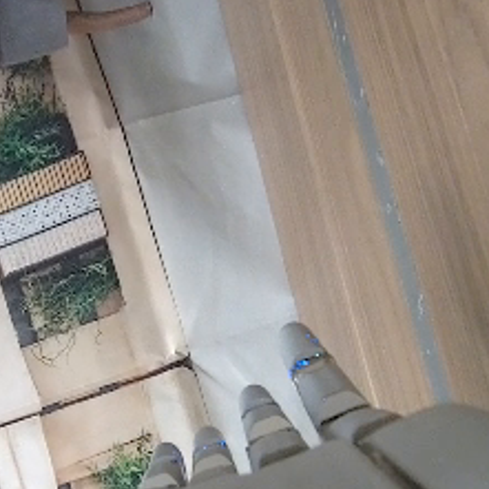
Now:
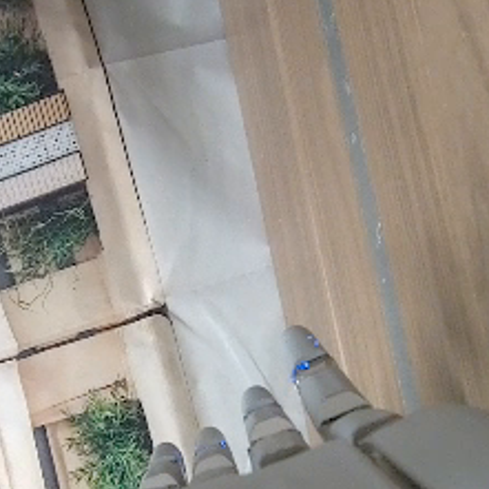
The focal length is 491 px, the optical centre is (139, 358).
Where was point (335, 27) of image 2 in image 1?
[364, 101]
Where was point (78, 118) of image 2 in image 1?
[98, 176]
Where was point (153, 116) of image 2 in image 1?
[172, 171]
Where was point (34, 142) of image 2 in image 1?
[55, 201]
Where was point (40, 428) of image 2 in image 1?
[66, 485]
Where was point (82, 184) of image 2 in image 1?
[103, 240]
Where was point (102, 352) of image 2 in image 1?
[126, 406]
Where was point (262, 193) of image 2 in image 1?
[283, 244]
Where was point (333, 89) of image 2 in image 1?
[363, 158]
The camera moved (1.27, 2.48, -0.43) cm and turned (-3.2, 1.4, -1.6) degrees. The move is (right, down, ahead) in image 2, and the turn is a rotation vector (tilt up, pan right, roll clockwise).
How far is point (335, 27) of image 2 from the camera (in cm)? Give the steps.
Match in image 1: (364, 101)
Lens distortion: small, but non-square pixels can throw off triangulation
Depth by eye ≈ 25.9 cm
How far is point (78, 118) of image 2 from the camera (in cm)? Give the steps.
Match in image 1: (98, 176)
Lens distortion: small, but non-square pixels can throw off triangulation
Depth by eye ≈ 53.2 cm
